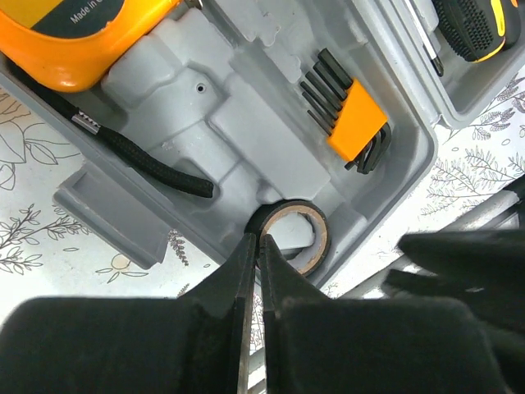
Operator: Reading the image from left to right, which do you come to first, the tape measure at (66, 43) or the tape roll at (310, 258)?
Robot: the tape measure
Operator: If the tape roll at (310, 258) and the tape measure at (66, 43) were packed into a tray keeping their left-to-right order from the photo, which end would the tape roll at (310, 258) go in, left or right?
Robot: right
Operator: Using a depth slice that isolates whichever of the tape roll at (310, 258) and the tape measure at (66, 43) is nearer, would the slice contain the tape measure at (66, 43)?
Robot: yes
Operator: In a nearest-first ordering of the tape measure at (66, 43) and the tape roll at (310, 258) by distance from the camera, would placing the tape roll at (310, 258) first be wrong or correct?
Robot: wrong
